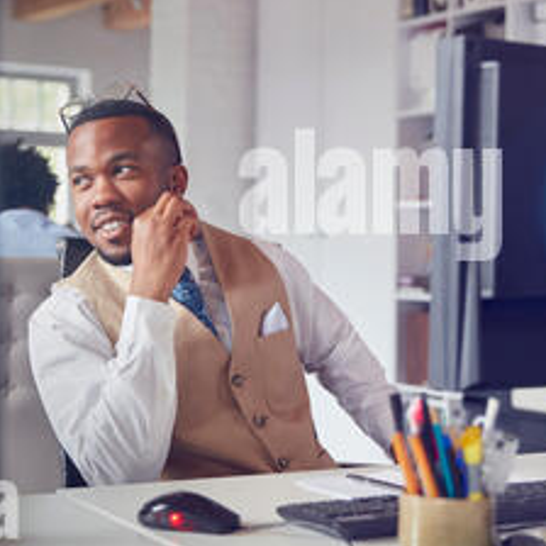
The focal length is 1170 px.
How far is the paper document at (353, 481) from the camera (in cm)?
143.8
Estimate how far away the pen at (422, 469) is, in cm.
97.5
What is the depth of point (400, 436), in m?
0.991
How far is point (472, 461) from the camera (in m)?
0.979
